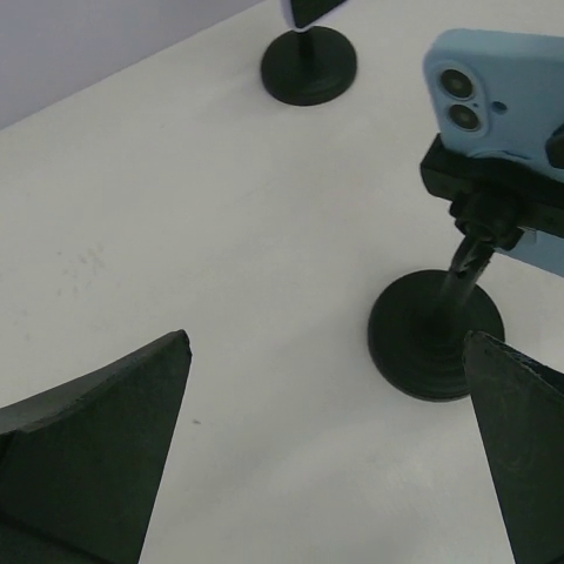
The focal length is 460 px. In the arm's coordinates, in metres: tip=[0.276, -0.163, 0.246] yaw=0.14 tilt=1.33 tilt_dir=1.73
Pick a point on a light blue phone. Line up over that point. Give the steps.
Light blue phone: at (516, 95)
Where the gripper would land: (354, 440)
Gap right in the image: about 0.070 m
Gap up in the image: about 0.084 m
Image right, in the arm's axes = (cos(yaw), sin(yaw)) = (cos(0.14), sin(0.14)) = (0.990, 0.140)
Image up, in the arm's axes = (-sin(yaw), cos(yaw)) = (-0.140, 0.990)
Move = gap right * image right + gap up * image up = 0.070 * (0.990, 0.140) + 0.084 * (-0.140, 0.990) = (0.058, 0.093) m
Target = tip + move = (0.276, -0.163) + (0.058, 0.093) = (0.334, -0.070) m
Length of the move = sqrt(0.058^2 + 0.093^2) = 0.110 m
Lined up before the move (within 0.02 m)? 0.110 >= 0.02, so no
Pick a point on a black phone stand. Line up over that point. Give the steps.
Black phone stand: at (436, 335)
Where the gripper would land: (354, 440)
Gap right in the image: about 0.068 m
Gap up in the image: about 0.077 m
Image right, in the arm's axes = (cos(yaw), sin(yaw)) = (cos(0.14), sin(0.14)) = (0.990, 0.140)
Image up, in the arm's axes = (-sin(yaw), cos(yaw)) = (-0.140, 0.990)
Move = gap right * image right + gap up * image up = 0.068 * (0.990, 0.140) + 0.077 * (-0.140, 0.990) = (0.057, 0.086) m
Target = tip + move = (0.276, -0.163) + (0.057, 0.086) = (0.333, -0.077) m
Length of the move = sqrt(0.057^2 + 0.086^2) = 0.103 m
Lined up before the move (within 0.02 m)? 0.103 >= 0.02, so no
